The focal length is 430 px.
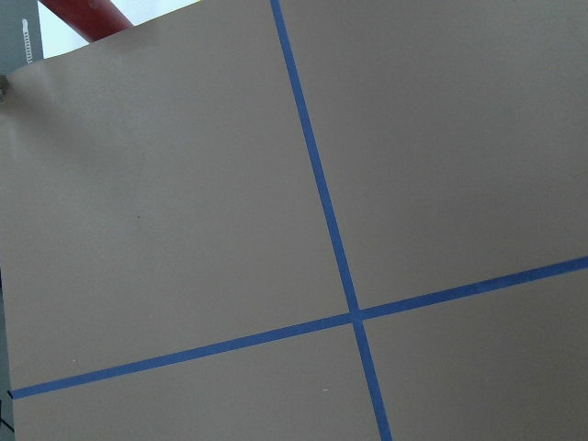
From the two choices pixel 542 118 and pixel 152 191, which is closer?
pixel 542 118

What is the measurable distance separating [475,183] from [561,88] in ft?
0.402

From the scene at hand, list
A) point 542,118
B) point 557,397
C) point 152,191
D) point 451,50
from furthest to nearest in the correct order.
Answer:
point 152,191 > point 451,50 > point 542,118 > point 557,397

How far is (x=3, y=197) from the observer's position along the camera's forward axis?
0.514 metres

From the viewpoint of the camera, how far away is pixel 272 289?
0.428m

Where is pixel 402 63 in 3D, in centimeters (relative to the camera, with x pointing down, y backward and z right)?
(-16.5, -44.2, 11.2)

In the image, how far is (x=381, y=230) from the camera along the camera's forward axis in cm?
41.6

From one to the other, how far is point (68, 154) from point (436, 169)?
417mm

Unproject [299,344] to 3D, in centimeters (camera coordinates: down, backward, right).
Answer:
(11.8, -41.3, 0.5)

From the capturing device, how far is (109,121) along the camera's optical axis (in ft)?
1.650

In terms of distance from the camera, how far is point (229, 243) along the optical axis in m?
0.446

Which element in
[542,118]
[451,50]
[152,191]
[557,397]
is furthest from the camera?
[152,191]

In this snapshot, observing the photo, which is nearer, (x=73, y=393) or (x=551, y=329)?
(x=551, y=329)

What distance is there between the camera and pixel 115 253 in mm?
470

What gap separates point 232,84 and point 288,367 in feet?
1.009

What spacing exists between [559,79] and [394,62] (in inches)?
6.16

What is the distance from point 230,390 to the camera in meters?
0.419

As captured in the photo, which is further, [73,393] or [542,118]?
[73,393]

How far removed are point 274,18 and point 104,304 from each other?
368 mm

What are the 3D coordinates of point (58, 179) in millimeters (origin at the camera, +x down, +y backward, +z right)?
(-51, -503, -278)

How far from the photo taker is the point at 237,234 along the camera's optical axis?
44.6 cm

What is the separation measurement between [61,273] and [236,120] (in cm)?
26.1

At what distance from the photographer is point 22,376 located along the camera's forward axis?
468 millimetres
